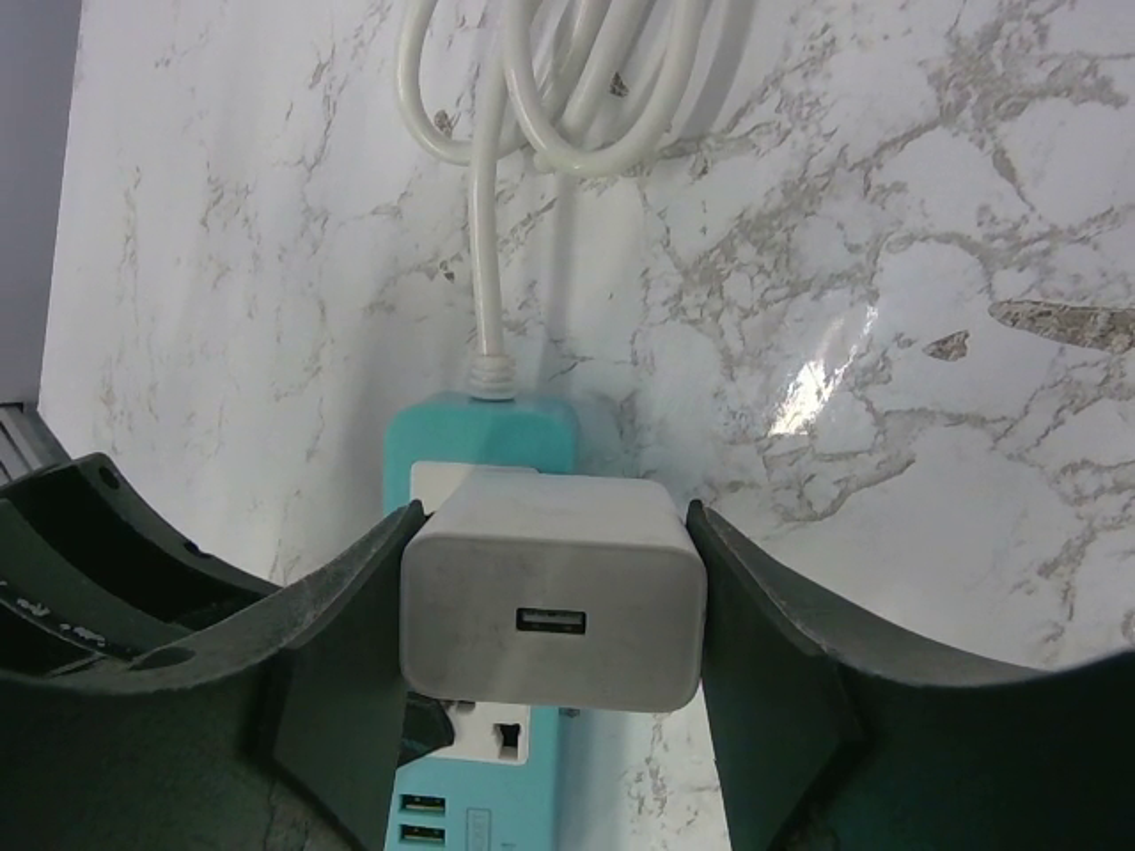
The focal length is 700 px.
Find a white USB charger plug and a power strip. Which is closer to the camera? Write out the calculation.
White USB charger plug: pixel (554, 589), depth ~ 12.0 cm
Power strip: pixel (483, 793), depth ~ 19.3 cm
Comparison: 12.0 < 19.3
Closer: white USB charger plug
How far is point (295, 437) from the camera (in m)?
0.29
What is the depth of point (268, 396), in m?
0.30
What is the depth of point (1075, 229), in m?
0.13
